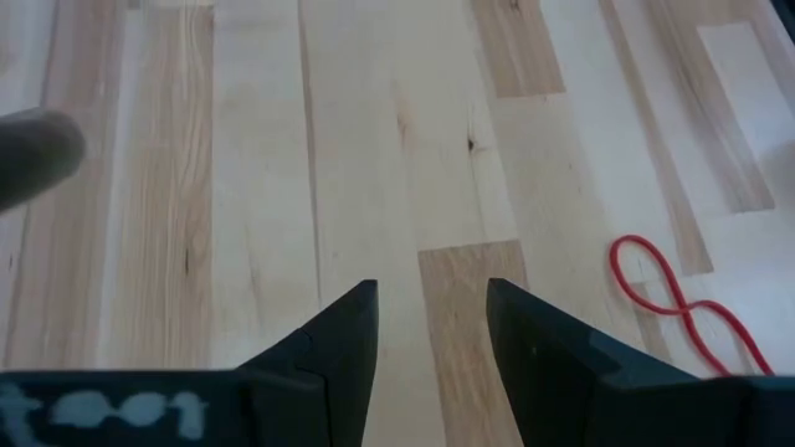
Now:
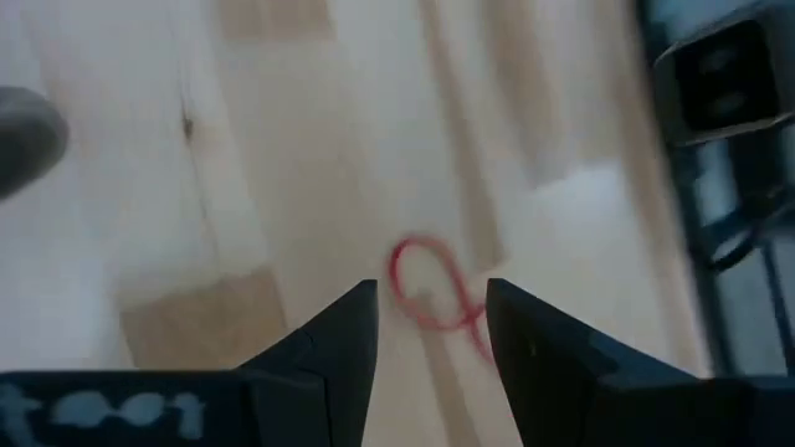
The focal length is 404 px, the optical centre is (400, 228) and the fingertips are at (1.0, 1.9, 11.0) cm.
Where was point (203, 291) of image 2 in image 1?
[472, 248]
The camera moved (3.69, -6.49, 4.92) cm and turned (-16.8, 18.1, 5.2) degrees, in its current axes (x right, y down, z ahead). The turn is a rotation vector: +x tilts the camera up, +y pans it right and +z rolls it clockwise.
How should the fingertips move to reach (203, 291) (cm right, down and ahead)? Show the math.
Match in image 1: (472, 248)
Lens distortion: small
Corrected for the turn = (472, 248) rotated by (16.8, -18.1, -5.2) degrees = (339, 126)
Shift in y = 126 - 291 = -165 px
Pixels from centre = 126 - 228 = -102 px
Depth = (focal length * move down - pixels from centre * move ahead) / shift = (404 * (-6.49) - (-102) * 4.92) / (-165) = (-2621.96 - (-501.84)) / (-165) = -2120.12 / (-165) = 12.8 cm
Right of the camera = (x - centre x) * depth / focal length = (203 - 400) * 12.8 / 404 = -6.2 cm
Down from the camera = (y - centre y) * depth / focal length = (291 - 228) * 12.8 / 404 = 2.0 cm
Offset = (right, down, depth) - fingertips = (-6.2, 2.0, 12.8) - (1.0, 1.9, 11.0) = (-7.2, 0.1, 1.8) cm
Would closing now pinch that exact spot? no
